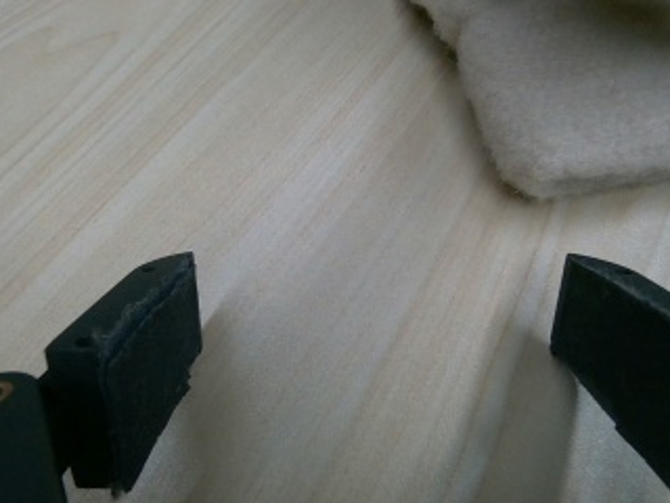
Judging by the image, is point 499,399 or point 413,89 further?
point 413,89

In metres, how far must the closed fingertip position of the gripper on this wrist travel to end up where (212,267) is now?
0.041

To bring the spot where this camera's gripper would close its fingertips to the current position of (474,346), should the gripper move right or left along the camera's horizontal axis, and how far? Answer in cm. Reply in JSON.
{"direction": "right", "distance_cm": 2.1}

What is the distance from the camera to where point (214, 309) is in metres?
0.108

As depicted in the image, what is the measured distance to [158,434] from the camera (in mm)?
71

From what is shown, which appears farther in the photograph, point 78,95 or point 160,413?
point 78,95

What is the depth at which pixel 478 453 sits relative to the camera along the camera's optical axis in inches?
3.66

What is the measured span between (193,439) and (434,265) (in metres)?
0.068

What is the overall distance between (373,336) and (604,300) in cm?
4.8

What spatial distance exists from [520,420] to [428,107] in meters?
0.091

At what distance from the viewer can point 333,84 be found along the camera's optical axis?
5.63 inches

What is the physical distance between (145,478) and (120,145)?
0.090m

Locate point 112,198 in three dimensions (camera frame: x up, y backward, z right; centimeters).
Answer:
(1.4, -12.2, -6.0)

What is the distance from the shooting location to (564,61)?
121 mm

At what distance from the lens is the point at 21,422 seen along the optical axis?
52 millimetres

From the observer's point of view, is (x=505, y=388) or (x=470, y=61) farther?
(x=470, y=61)

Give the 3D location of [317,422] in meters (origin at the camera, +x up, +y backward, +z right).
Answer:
(-0.036, -0.096, -0.004)

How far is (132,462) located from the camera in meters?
0.064

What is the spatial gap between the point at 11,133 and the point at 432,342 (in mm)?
134

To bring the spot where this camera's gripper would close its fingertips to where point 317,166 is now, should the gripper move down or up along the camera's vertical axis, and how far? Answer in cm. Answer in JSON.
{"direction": "up", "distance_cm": 3.0}

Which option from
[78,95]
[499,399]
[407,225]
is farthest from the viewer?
[78,95]

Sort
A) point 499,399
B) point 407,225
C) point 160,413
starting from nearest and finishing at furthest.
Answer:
1. point 160,413
2. point 499,399
3. point 407,225

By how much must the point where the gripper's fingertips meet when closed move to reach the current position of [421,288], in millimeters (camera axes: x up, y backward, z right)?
(-2, 2, 10)

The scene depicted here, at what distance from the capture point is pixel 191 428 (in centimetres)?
9.5

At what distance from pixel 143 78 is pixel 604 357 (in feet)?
0.480

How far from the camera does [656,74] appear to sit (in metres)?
0.118

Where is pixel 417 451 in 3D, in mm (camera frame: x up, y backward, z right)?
(-41, -93, 17)
